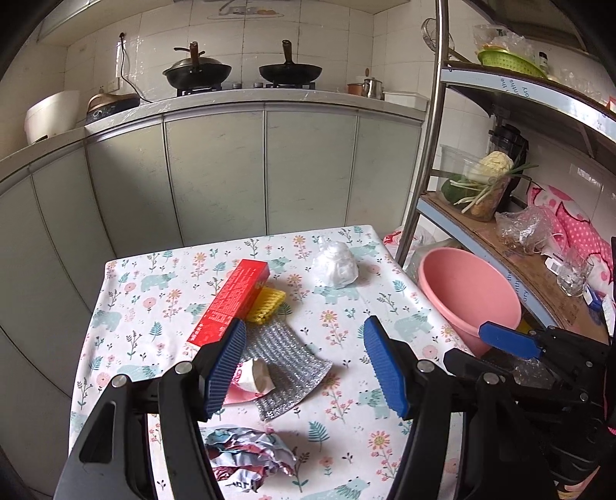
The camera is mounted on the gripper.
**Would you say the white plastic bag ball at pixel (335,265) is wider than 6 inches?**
No

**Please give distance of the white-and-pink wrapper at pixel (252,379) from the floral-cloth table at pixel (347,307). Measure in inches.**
Approx. 6.8 inches

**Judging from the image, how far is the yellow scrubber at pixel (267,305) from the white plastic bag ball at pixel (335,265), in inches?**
Approx. 4.1 inches

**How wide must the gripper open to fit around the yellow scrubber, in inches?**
Approx. 1.2 inches

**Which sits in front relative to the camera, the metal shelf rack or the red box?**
The red box

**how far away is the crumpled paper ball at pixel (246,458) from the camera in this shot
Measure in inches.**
Approx. 4.8 inches

